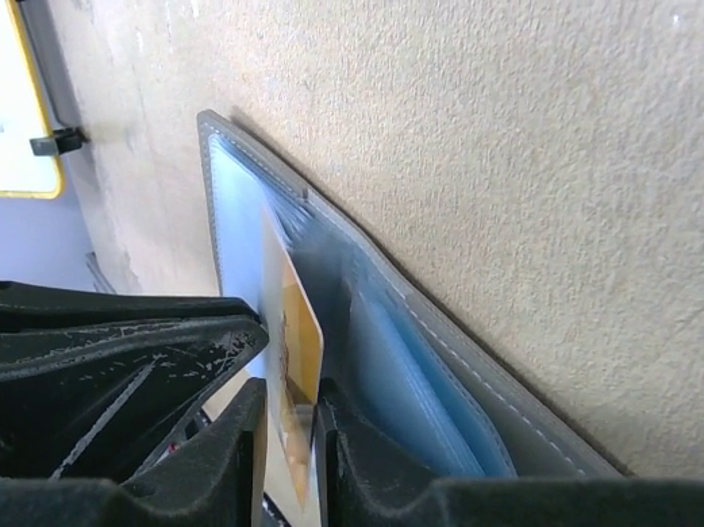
1. which direction should the gripper slide sideways so it gets farther from the card holder at pixel (415,374)?
(a) right
(b) left
b
2. Toward the gold credit card at pixel (295,350): must the card holder at pixel (415,374) shift left or right in the frame?
(a) right
(b) left
b
